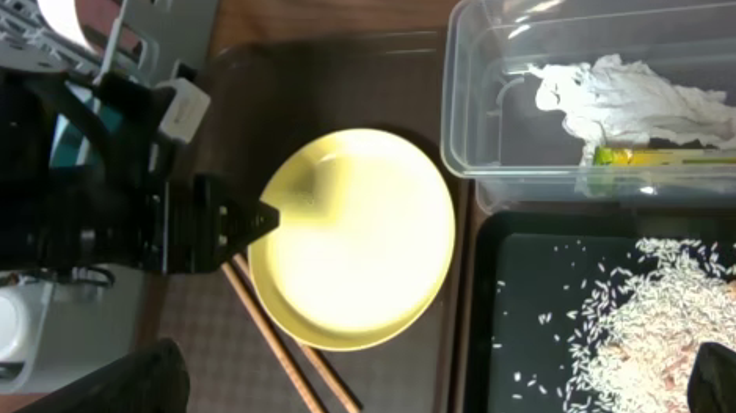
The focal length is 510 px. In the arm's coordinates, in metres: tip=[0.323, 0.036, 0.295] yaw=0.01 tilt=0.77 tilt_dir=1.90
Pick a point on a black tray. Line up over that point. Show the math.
Black tray: pixel (515, 344)
Where the gripper would land: (552, 363)
Offset right in the picture ≈ -0.026 m
Offset up in the picture ≈ 0.013 m
Picture right, in the arm's axes = (cos(yaw), sin(yaw)) = (cos(0.01), sin(0.01)) = (1.000, 0.010)
Picture up, in the arm's axes = (-sin(yaw), cos(yaw)) = (-0.010, 1.000)
Move = offset right × picture right + offset up × picture up = -0.026 × (1.000, 0.010) + 0.013 × (-0.010, 1.000) = (-0.026, 0.013) m
New position = tip + move = (0.323, 0.036) + (-0.026, 0.013) = (0.297, 0.049) m
Length of the move = √((-0.026)² + 0.013²) = 0.029 m
Lined up before moving (within 0.02 m)? 0.029 ≥ 0.02, so no
